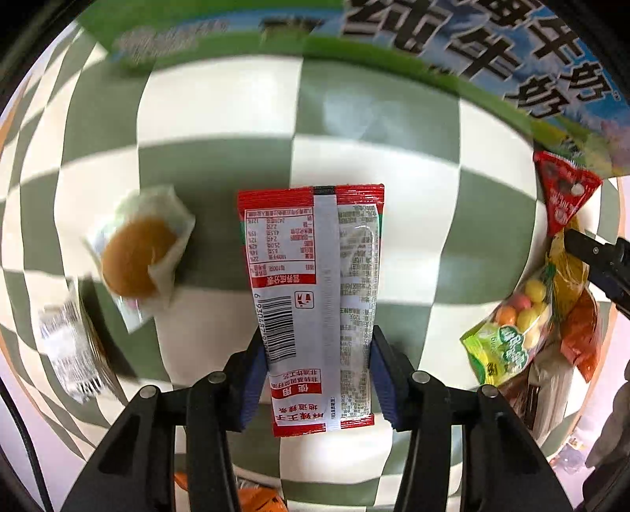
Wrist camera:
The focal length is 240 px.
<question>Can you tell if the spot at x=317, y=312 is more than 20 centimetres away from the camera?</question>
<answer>no</answer>
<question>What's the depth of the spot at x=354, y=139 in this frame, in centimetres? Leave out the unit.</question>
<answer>10.6</answer>
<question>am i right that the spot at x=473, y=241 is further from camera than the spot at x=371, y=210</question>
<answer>yes</answer>
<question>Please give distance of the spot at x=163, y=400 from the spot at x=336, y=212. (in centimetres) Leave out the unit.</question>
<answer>9.3</answer>
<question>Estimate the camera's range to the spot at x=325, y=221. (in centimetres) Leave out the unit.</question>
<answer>8.6</answer>
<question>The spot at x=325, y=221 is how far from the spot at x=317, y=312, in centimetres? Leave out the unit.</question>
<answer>3.6</answer>
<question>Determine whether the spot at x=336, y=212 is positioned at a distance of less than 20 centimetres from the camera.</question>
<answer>yes</answer>
